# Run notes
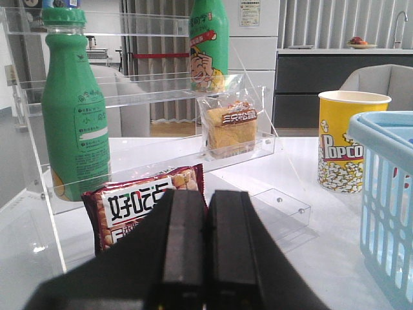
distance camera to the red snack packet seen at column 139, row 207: 341mm
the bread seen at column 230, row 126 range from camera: 471mm
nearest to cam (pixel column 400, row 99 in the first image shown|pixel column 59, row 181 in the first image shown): Pixel column 59, row 181 in the first image shown
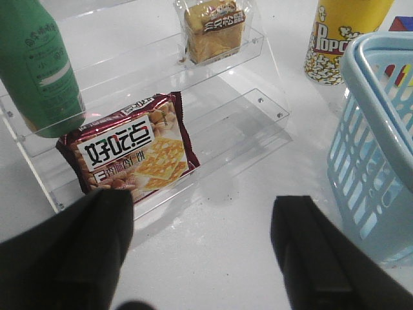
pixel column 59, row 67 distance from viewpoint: 308mm
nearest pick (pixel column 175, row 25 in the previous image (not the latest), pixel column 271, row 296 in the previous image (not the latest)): Pixel column 271, row 296 in the previous image (not the latest)
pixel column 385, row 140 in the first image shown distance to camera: 301mm
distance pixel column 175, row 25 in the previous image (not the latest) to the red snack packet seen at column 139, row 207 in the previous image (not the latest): 314mm
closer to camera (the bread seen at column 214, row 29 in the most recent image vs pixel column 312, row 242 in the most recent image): Pixel column 312, row 242 in the most recent image
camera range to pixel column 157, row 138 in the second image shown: 370mm
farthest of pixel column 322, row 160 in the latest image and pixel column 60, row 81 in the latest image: Pixel column 322, row 160 in the latest image
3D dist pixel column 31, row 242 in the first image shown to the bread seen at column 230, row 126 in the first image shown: 330mm
